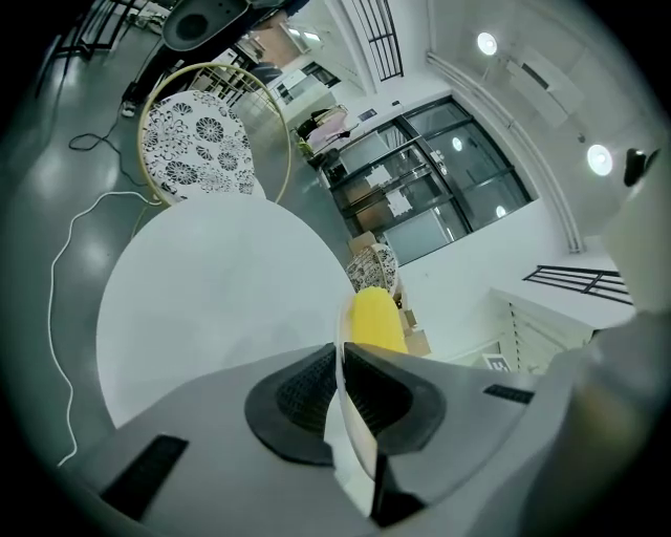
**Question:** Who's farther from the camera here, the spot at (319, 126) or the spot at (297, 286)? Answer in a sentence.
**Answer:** Comparing the spot at (319, 126) with the spot at (297, 286), the object at greater depth is the spot at (319, 126).

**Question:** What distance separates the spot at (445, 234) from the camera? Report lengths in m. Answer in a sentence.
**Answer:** The camera's distance to the spot at (445, 234) comes out to 2.97 meters.

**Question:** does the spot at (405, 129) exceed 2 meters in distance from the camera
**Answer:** yes

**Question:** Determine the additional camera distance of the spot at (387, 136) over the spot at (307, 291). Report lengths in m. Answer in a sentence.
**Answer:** Measured from the camera, the spot at (387, 136) sits behind the spot at (307, 291) by 2.97 meters.

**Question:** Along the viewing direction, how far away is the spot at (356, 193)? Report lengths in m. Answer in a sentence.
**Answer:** The depth at the spot at (356, 193) is 3.53 meters.

